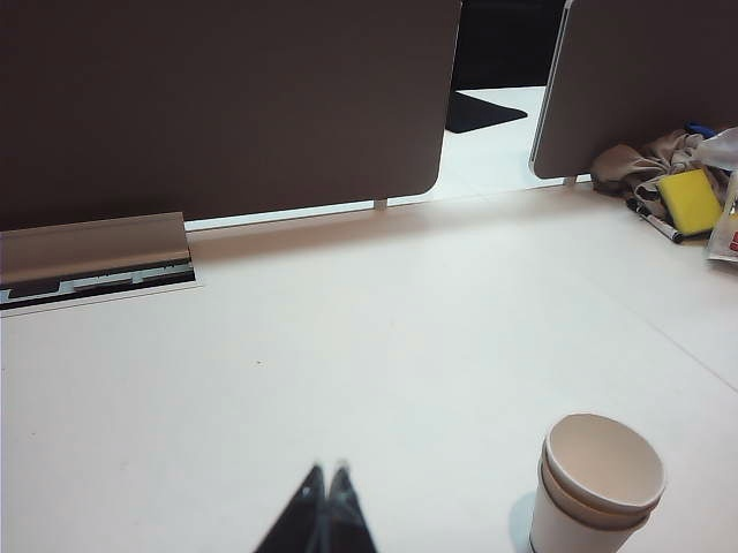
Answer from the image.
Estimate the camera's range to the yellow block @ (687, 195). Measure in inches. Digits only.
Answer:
33.6
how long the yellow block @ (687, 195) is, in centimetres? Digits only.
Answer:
10.2
